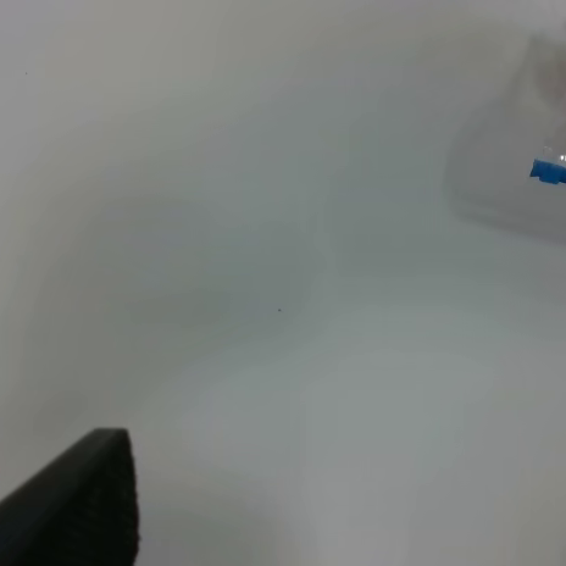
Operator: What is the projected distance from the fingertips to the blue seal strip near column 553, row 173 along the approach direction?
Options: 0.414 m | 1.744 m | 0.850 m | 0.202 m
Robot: 0.414 m
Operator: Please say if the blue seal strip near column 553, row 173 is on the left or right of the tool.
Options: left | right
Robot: right
